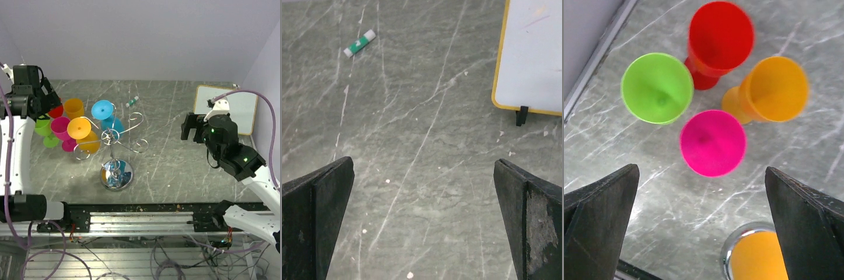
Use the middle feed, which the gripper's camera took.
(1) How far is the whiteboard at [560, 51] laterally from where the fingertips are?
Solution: right 21 cm
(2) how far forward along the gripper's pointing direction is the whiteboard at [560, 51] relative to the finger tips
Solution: roughly 27 cm
